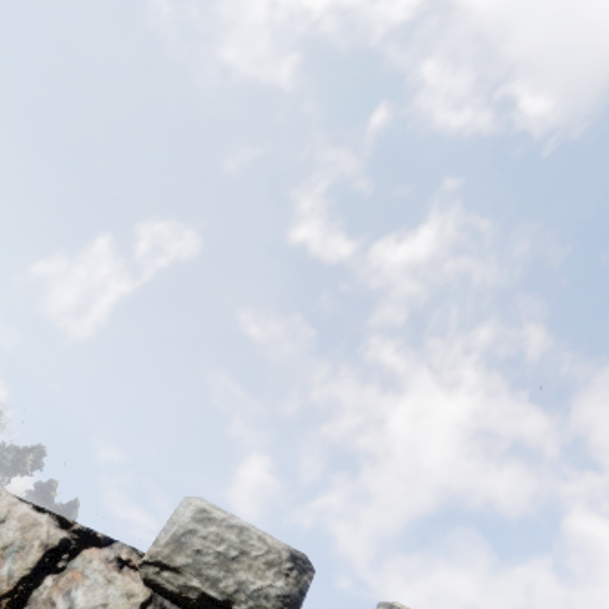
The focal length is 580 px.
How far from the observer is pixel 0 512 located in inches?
92.3

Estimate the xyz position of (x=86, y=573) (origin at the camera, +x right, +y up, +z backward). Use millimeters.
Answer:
(-916, -1132, -2188)

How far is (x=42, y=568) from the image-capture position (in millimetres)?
2179

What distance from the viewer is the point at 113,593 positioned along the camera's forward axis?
214 centimetres

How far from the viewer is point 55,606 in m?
2.07

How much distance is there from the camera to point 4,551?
7.24 ft

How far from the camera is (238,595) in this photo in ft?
7.07

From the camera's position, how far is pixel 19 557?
2200 mm

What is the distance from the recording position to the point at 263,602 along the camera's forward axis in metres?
2.15

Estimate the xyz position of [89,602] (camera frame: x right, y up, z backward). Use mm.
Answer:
(-870, -1211, -2101)

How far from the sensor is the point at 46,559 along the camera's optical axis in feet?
7.25

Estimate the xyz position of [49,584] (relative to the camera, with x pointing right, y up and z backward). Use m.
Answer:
(-1.05, -1.16, -2.13)
